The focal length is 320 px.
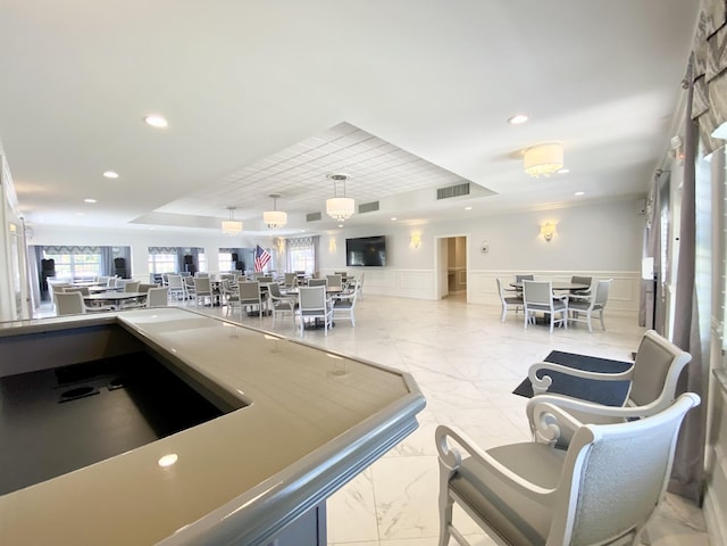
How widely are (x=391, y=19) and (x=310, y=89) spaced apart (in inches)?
29.9

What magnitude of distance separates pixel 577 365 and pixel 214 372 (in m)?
4.17

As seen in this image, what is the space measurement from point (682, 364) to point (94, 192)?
691cm

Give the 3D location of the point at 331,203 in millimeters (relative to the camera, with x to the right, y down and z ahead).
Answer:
(-521, -1124, 5094)

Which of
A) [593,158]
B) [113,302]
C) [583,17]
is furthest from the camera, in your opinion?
[113,302]

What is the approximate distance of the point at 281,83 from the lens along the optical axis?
80.0 inches

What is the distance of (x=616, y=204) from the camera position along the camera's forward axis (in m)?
6.63

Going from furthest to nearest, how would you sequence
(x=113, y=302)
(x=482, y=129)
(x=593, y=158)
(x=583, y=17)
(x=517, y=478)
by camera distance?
(x=113, y=302)
(x=593, y=158)
(x=482, y=129)
(x=583, y=17)
(x=517, y=478)

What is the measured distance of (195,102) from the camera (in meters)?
2.26

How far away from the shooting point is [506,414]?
2.58 meters

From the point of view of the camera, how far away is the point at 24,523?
373 mm

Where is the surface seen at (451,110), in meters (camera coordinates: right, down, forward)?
(0.69, -1.27, 2.48)

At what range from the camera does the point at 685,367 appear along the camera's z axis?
5.50 ft

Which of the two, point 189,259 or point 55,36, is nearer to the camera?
point 55,36

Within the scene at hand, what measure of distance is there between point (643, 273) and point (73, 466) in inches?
211

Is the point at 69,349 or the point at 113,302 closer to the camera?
the point at 69,349

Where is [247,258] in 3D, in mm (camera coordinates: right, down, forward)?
(-5690, -694, 15477)

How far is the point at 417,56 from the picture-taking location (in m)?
1.80

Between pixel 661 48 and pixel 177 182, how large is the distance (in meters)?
5.14

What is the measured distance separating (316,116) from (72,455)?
2403 mm

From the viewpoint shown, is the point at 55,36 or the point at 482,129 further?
the point at 482,129

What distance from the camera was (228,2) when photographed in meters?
1.41

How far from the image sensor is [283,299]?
20.2ft
